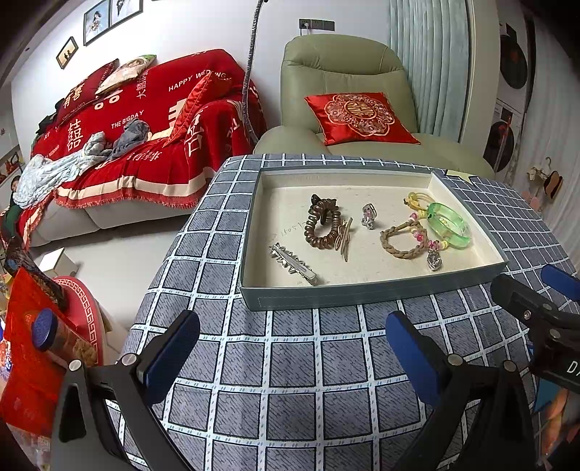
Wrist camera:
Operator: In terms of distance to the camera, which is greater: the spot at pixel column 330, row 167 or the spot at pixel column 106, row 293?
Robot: spot at pixel column 106, row 293
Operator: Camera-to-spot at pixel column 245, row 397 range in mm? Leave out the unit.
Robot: 134
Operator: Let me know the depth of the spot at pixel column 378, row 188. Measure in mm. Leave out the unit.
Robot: 324
